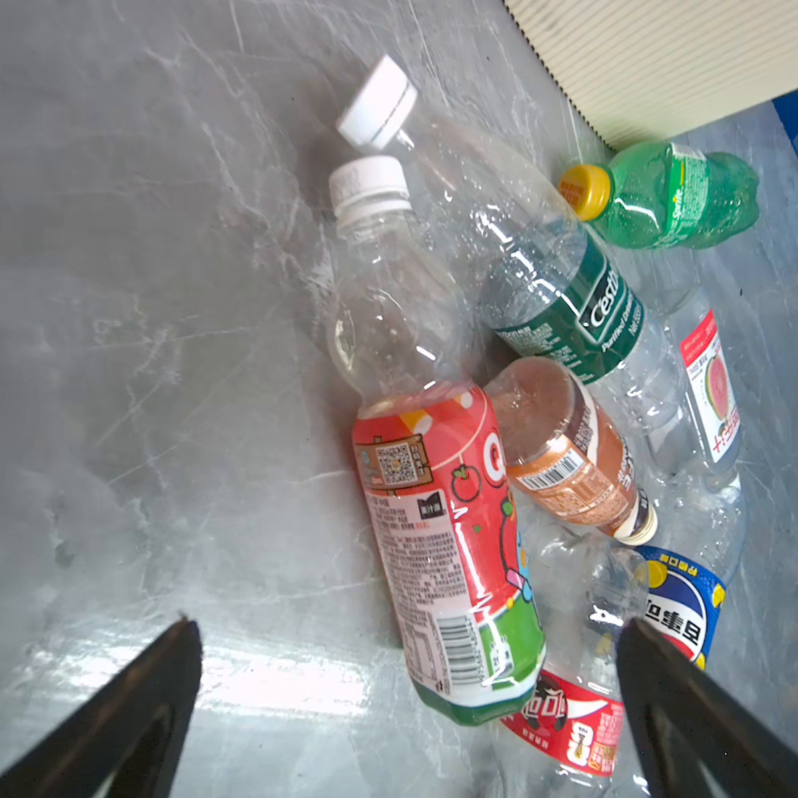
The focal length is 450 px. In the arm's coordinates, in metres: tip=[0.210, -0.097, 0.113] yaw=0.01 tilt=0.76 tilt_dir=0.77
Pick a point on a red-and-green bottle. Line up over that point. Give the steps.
Red-and-green bottle: pixel (431, 526)
Where the gripper would land: (255, 533)
Gap right in the image ≈ 0.049 m
Gap up in the image ≈ 0.007 m
Image right, in the arm's axes = (cos(yaw), sin(yaw)) = (cos(0.01), sin(0.01)) = (1.000, 0.010)
Image up, in the arm's axes = (-sin(yaw), cos(yaw)) = (-0.010, 1.000)
Move = gap right × image right + gap up × image up = 0.049 × (1.000, 0.010) + 0.007 × (-0.010, 1.000) = (0.049, 0.007) m
New position = tip + move = (0.210, -0.097) + (0.049, 0.007) = (0.259, -0.090) m
Length of the move = √(0.049² + 0.007²) = 0.049 m
Lined up already (within 0.02 m)? 0.049 ≥ 0.02, so no
